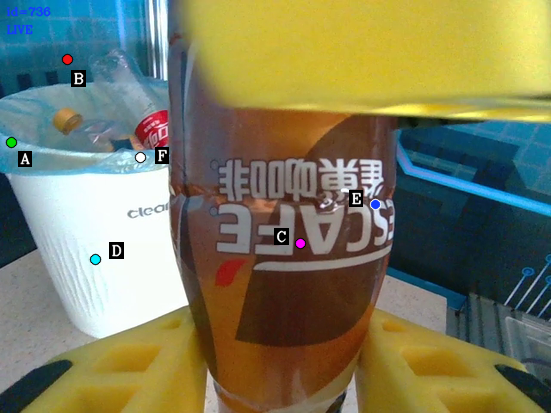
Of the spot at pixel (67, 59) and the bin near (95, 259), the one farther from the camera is the spot at pixel (67, 59).
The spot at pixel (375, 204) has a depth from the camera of 6 cm.
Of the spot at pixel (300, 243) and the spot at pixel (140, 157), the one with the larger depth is the spot at pixel (140, 157).
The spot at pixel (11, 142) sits 30 cm from the camera.
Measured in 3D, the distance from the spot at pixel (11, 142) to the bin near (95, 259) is 14 cm.
